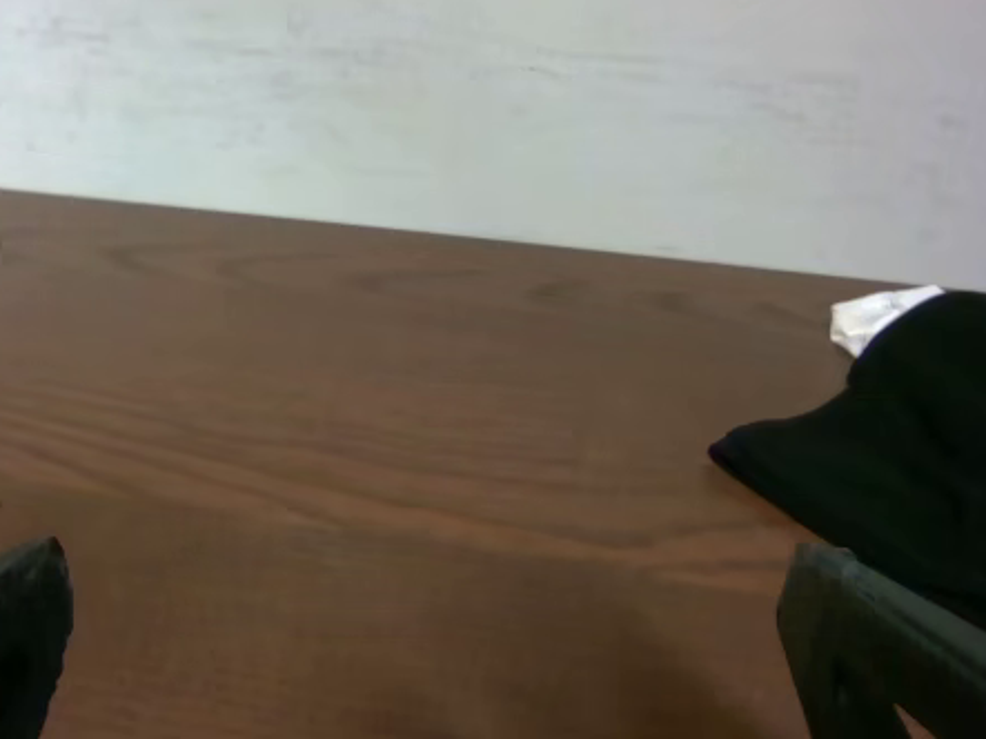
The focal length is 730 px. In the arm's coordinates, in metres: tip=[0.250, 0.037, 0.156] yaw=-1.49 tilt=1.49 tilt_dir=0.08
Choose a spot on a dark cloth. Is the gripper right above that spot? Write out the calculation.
Dark cloth: at (960, 470)
Where the gripper would land: below the image
Error right in the image ≈ 0.264 m
Error up in the image ≈ 0.209 m
Image right, in the arm's axes = (cos(yaw), sin(yaw)) = (cos(-1.49), sin(-1.49)) = (0.081, -0.997)
Image up, in the arm's axes = (-sin(yaw), cos(yaw)) = (0.997, 0.081)
Move = error right × image right + error up × image up = 0.264 × (0.081, -0.997) + 0.209 × (0.997, 0.081) = (0.230, -0.246) m
New position = tip + move = (0.250, 0.037) + (0.230, -0.246) = (0.480, -0.209) m
Distance to move = √(0.230² + (-0.246)²) = 0.337 m
Lined up (within 0.02 m)? 0.337 ≥ 0.02, so no
